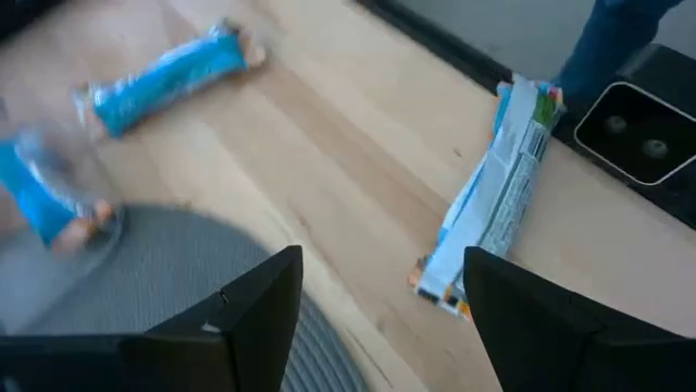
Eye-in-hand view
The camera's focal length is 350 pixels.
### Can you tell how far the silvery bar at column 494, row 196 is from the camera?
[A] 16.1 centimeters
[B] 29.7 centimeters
A

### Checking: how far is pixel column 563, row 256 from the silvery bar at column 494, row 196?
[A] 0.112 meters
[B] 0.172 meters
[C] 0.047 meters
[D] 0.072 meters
C

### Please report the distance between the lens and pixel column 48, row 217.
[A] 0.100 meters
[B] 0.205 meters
B

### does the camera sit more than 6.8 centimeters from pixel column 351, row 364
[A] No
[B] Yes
B

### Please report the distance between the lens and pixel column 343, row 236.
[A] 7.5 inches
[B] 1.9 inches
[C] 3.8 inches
A

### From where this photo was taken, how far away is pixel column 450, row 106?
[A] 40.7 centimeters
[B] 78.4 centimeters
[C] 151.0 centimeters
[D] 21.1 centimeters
D

